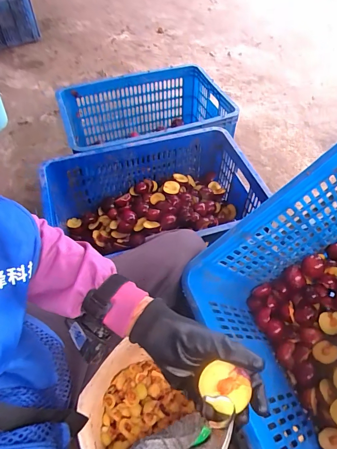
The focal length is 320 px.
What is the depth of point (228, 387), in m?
0.336
